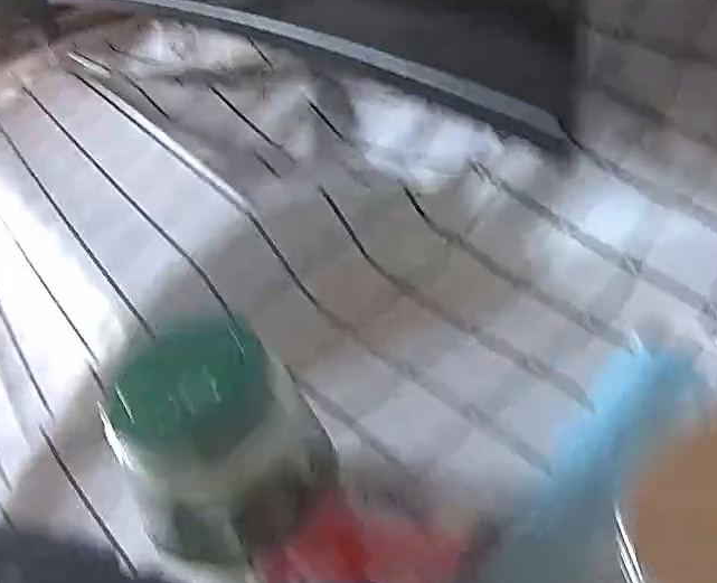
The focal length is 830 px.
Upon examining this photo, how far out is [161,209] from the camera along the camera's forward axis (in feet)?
1.635

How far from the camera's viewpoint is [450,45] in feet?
1.182

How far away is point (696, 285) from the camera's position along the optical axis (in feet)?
1.156

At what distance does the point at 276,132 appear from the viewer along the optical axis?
56.0cm

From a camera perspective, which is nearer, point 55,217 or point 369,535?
point 369,535

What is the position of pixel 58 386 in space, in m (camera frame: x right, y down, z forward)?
(-0.170, 0.047, 0.445)

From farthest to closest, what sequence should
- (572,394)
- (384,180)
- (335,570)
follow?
(384,180) > (572,394) > (335,570)

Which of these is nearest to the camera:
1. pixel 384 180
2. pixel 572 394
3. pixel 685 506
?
pixel 685 506

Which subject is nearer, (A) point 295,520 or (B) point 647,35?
(A) point 295,520

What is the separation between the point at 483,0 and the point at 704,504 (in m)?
0.233

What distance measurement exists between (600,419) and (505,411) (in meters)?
0.047

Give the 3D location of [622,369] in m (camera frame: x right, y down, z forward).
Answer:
(0.119, 0.035, 0.363)

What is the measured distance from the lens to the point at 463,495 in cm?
35.0

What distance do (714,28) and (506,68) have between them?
0.372ft

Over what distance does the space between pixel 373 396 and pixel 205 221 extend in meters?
0.152

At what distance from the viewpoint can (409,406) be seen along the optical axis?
39.3 cm

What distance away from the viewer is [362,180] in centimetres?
48.4

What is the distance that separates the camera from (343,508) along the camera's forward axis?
0.319m

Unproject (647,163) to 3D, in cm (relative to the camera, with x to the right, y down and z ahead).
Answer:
(13.7, -6.4, 38.5)

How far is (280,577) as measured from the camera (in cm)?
30.6

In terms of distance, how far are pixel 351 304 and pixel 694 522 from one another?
0.929ft

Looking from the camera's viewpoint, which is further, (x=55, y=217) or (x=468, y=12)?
(x=55, y=217)

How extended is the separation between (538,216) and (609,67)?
8.7 cm
